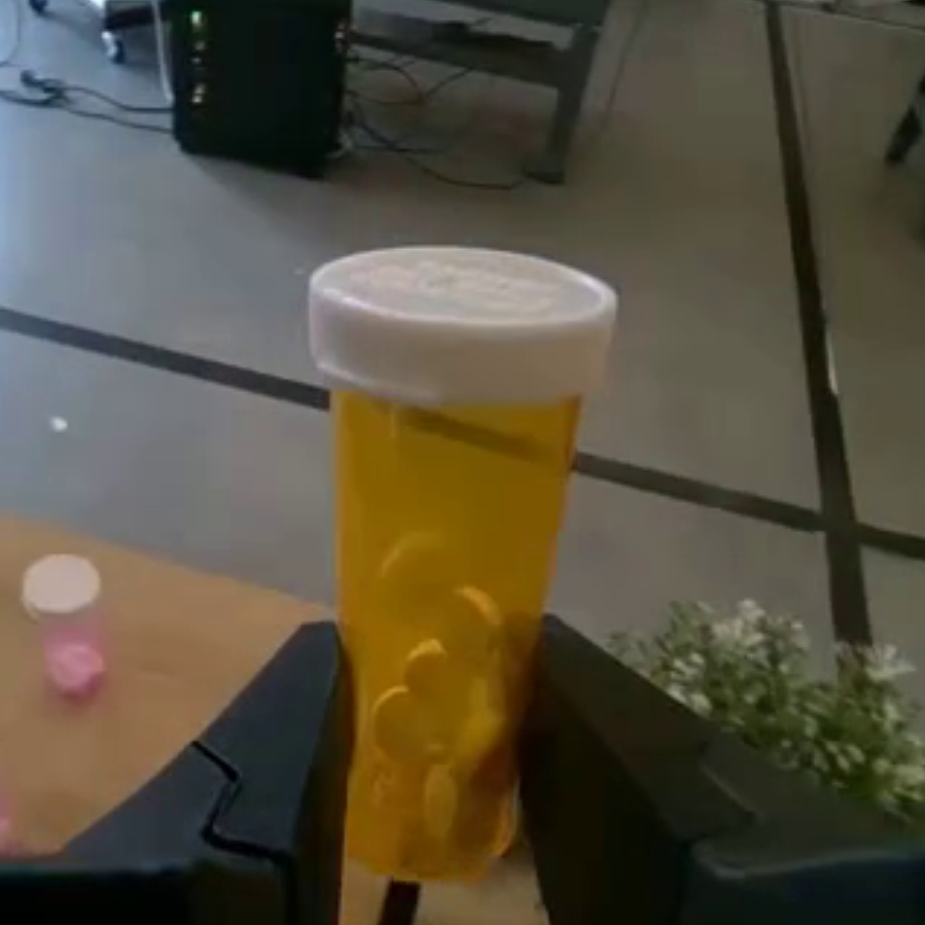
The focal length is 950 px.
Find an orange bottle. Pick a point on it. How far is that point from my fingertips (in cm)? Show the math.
Where the fingertips would meet: pixel (434, 659), depth ≈ 10.9 cm
Orange bottle: pixel (459, 526), depth ≈ 8.3 cm
Forward = object depth − fingertip depth = 8.3 − 10.9 = -2.6 cm
Right of the fingertips ≈ 0.0 cm
Down from the fingertips ≈ -1.6 cm
Distance = √(forward² + right² + down²) = √((-2.6)² + 0.0² + (-1.6)²) = 3.1 cm
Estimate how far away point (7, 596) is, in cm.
41.3
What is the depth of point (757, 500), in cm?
204.3
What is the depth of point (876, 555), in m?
1.959
